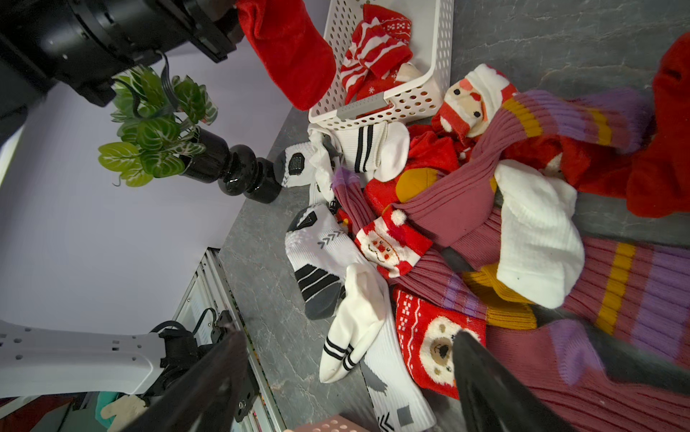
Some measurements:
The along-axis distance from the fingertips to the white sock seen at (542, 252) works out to 110mm.
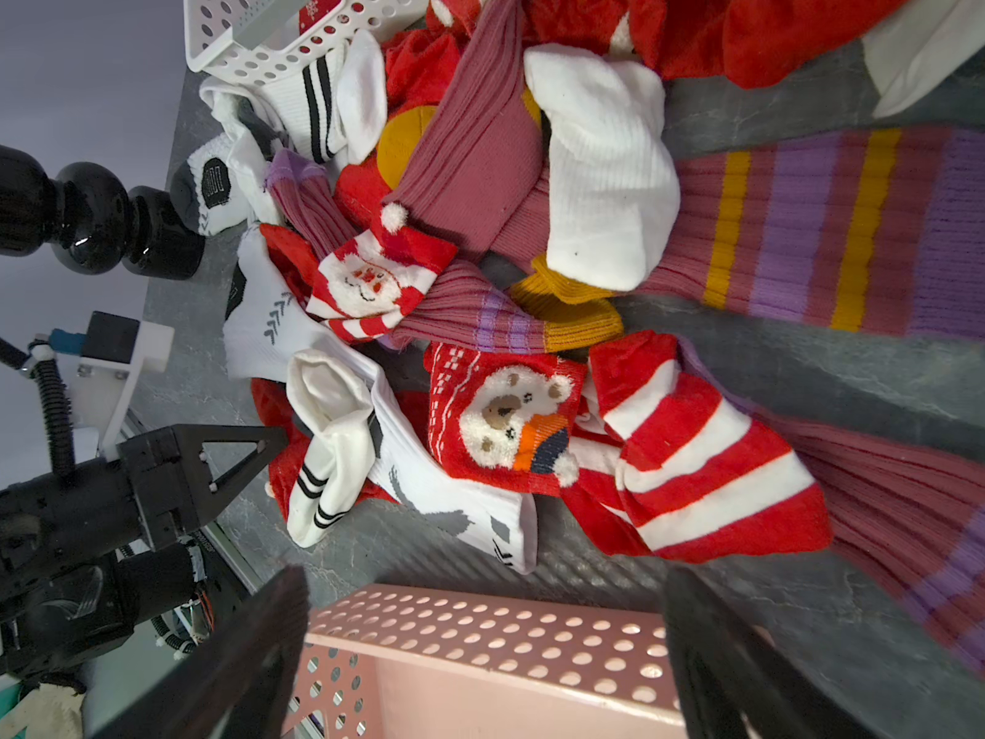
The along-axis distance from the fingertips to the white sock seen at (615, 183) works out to 156mm.
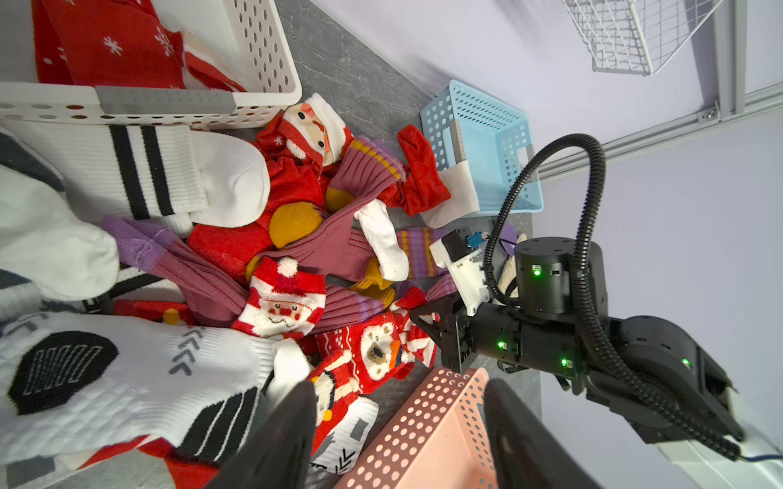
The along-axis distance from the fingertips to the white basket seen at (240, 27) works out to 300mm.
